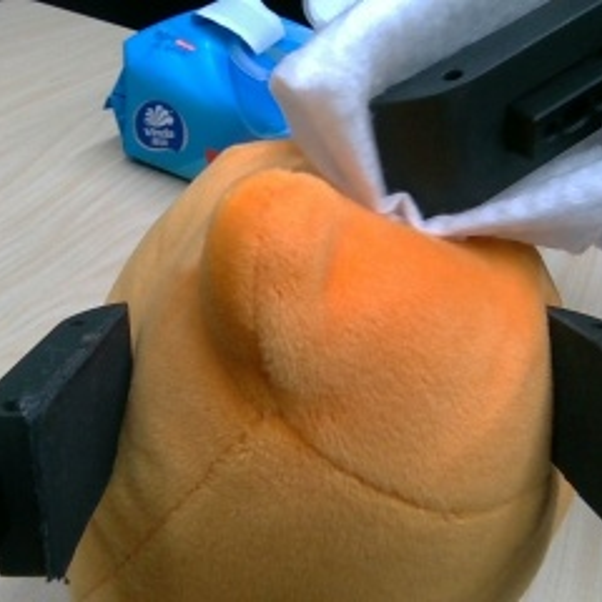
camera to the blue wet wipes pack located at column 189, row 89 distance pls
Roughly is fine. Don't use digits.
Twenty-eight centimetres.
